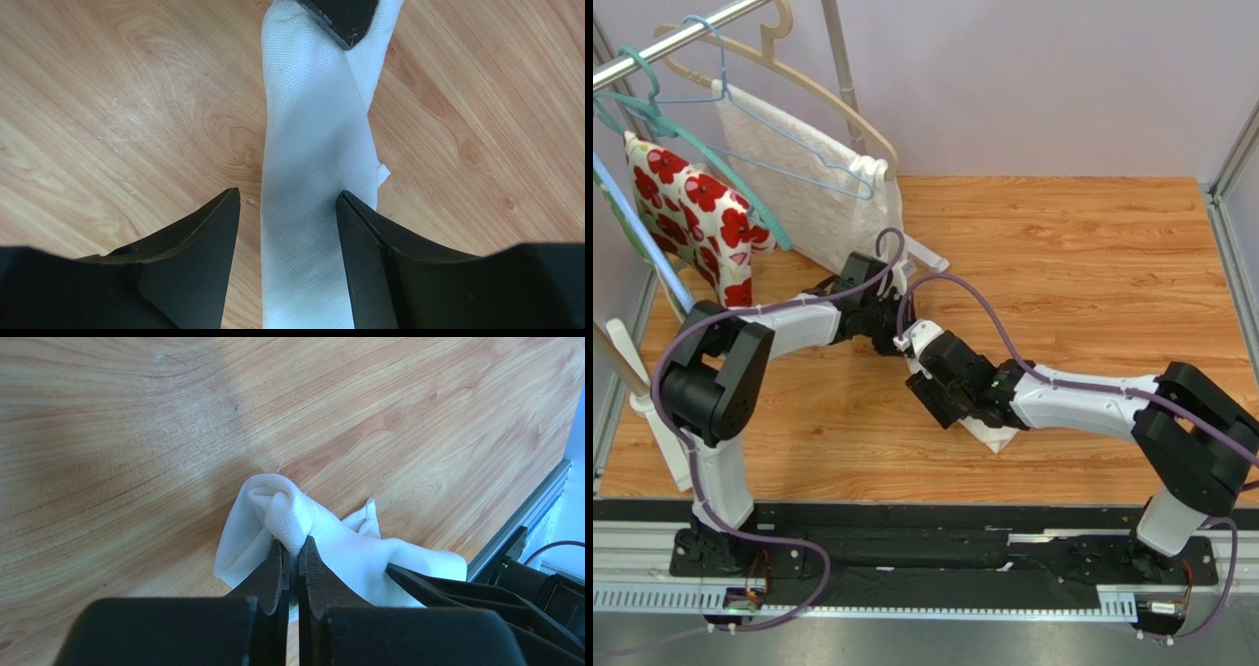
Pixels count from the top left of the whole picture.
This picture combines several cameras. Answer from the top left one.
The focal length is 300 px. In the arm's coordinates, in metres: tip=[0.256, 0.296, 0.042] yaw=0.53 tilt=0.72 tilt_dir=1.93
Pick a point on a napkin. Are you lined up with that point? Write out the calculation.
Napkin: at (312, 157)
Spot straight below the gripper: (287, 197)
Offset right in the image ≈ 0.012 m
Offset up in the image ≈ 0.021 m
Image right, in the arm's axes = (cos(yaw), sin(yaw)) = (cos(0.53), sin(0.53)) = (0.863, 0.506)
Image up, in the arm's axes = (-sin(yaw), cos(yaw)) = (-0.506, 0.863)
Move = offset right · image right + offset up · image up = 0.012 · (0.863, 0.506) + 0.021 · (-0.506, 0.863) = (0.000, 0.024) m
Target = tip + move = (0.256, 0.296) + (0.000, 0.024) = (0.256, 0.320) m
Distance to move = √(0.000² + 0.024²) = 0.024 m
Lined up (within 0.02 m)? 0.024 ≥ 0.02, so no
